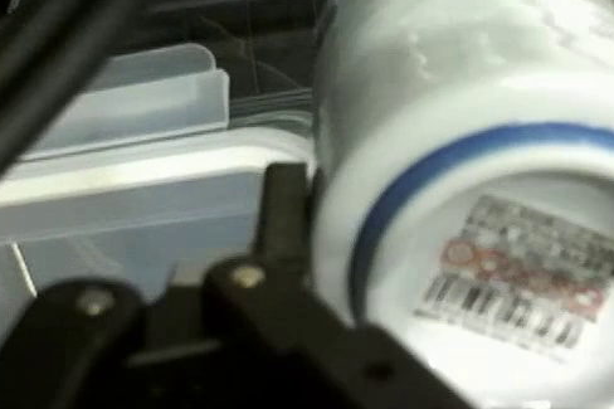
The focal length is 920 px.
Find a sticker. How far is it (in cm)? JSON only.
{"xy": [529, 269], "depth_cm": 14.2}
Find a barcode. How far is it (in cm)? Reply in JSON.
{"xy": [483, 303], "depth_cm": 14.4}
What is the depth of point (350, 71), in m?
0.160
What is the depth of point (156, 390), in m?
0.113
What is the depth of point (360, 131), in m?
0.140
